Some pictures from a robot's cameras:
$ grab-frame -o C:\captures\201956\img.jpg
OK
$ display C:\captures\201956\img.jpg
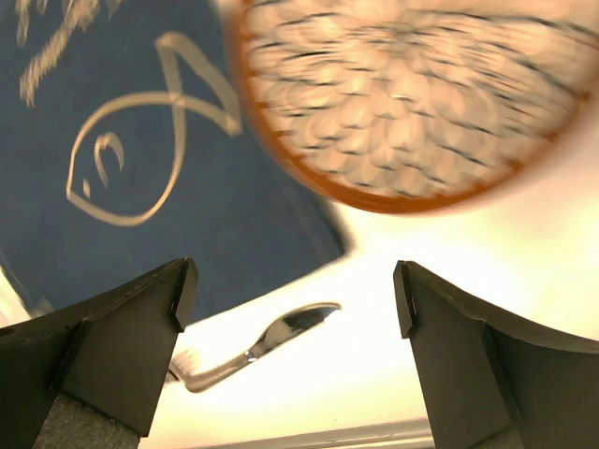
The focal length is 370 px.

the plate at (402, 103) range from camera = 23.7 centimetres.
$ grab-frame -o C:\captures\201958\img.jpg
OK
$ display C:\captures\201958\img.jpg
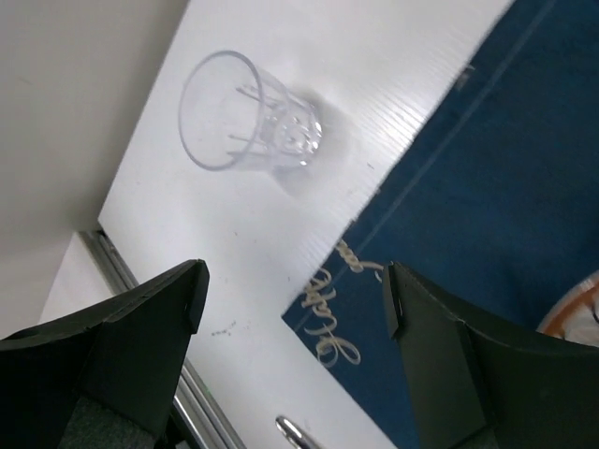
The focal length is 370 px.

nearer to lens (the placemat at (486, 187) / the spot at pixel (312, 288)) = The placemat at (486, 187).
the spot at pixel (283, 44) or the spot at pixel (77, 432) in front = The spot at pixel (77, 432).
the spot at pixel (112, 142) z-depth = 47.6 centimetres.
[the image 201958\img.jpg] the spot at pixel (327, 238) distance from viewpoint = 31.1 centimetres.
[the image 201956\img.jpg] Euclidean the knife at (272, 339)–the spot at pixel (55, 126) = 30.2 centimetres.
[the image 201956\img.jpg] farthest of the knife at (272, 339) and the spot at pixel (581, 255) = The knife at (272, 339).
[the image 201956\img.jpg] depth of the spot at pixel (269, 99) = 24.4 centimetres.
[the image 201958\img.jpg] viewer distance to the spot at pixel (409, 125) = 27.1 centimetres.
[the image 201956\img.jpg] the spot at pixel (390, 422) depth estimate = 32.0 centimetres.
